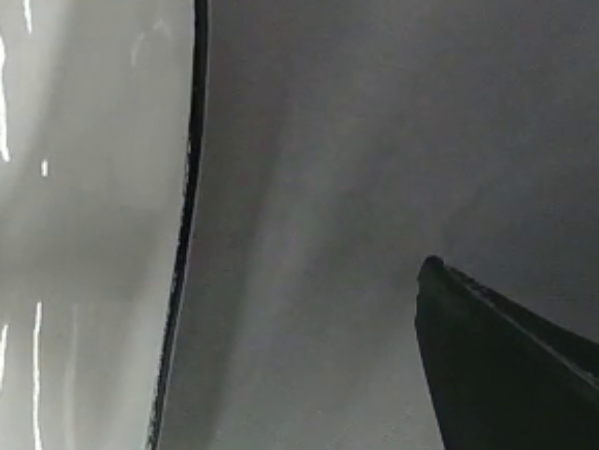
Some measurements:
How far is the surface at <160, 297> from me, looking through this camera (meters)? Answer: 0.149
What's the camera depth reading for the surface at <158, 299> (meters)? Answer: 0.150
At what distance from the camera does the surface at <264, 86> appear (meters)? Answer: 0.143
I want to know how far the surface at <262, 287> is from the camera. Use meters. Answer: 0.162
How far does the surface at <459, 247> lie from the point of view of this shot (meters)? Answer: 0.160
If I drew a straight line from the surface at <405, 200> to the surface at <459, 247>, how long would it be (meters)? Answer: 0.015
